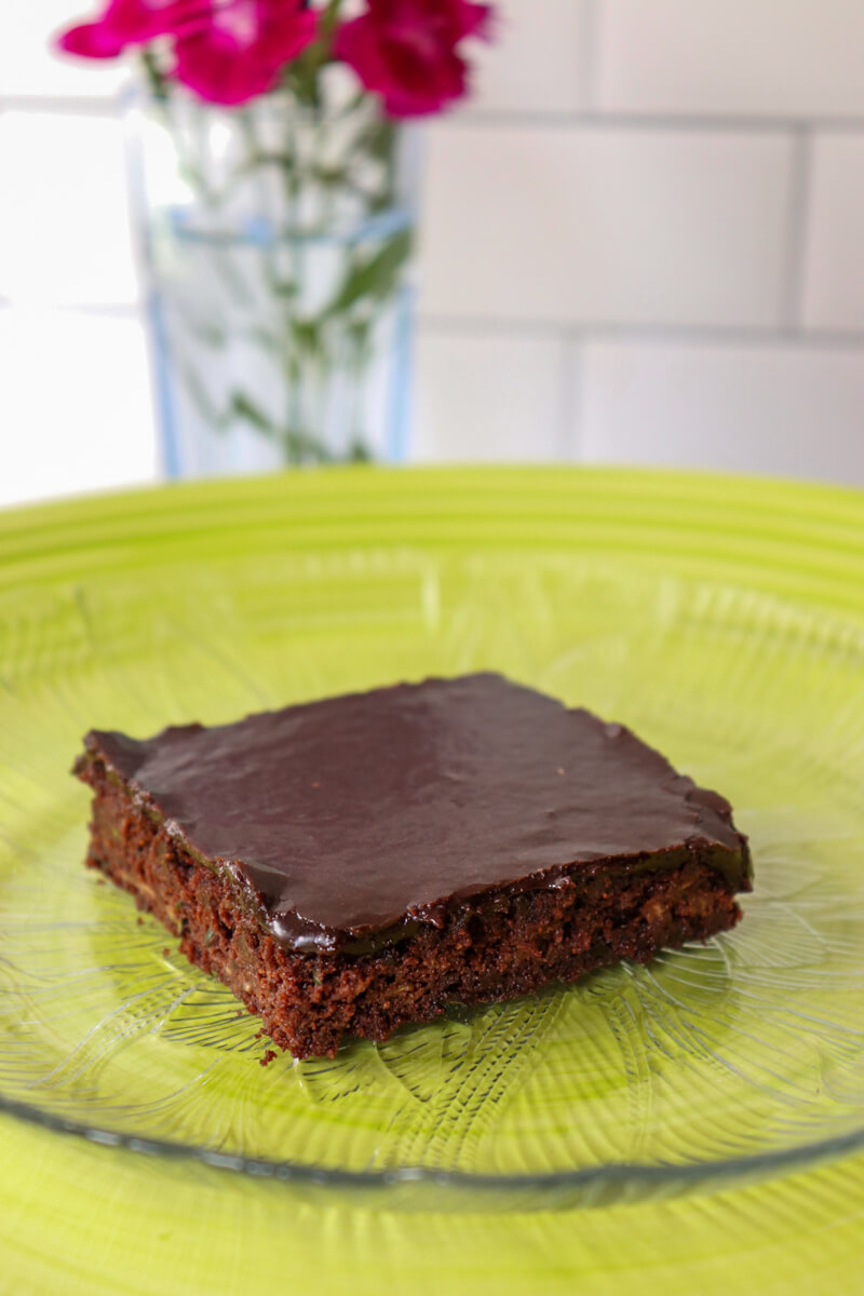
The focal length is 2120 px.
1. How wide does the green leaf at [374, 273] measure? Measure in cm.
1.4 cm.
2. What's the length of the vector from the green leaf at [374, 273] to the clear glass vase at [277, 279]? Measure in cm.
3.5 cm.
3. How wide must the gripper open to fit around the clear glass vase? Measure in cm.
9.4 cm.
